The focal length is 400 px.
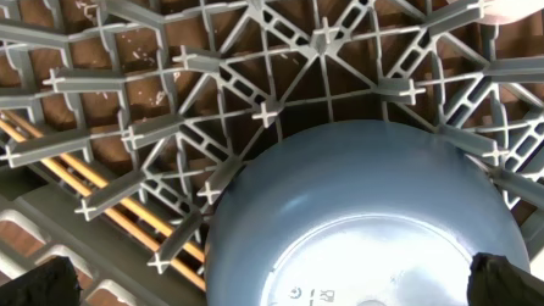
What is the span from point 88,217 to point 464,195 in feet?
0.69

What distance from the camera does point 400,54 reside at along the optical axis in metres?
0.28

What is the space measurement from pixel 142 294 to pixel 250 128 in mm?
138

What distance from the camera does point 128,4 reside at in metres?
0.23

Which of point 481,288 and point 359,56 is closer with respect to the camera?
point 481,288

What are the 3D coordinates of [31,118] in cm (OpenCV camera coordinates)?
(-18.7, -2.6, 30.1)

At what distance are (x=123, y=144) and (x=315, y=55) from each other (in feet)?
0.53

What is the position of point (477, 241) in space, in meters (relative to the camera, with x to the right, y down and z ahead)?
(0.103, 0.045, 0.199)

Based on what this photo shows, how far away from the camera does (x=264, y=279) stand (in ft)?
0.68

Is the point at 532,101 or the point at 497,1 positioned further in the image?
the point at 532,101

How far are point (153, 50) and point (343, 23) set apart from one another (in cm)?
14.0

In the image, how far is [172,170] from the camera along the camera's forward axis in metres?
0.30

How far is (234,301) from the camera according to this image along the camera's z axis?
217 mm

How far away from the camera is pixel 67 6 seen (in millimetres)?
290

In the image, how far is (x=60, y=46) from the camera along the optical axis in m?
0.28

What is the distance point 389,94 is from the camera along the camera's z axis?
0.24m

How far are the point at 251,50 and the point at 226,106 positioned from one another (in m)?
0.04

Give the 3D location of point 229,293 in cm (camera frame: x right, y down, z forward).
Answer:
(-2.3, 7.7, 21.8)

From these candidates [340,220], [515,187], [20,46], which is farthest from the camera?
[20,46]

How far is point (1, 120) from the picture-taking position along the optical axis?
29.9 cm

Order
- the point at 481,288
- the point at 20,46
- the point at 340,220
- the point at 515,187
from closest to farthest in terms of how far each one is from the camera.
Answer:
the point at 481,288, the point at 340,220, the point at 515,187, the point at 20,46

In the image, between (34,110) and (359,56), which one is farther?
(34,110)

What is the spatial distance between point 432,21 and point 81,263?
27.3cm
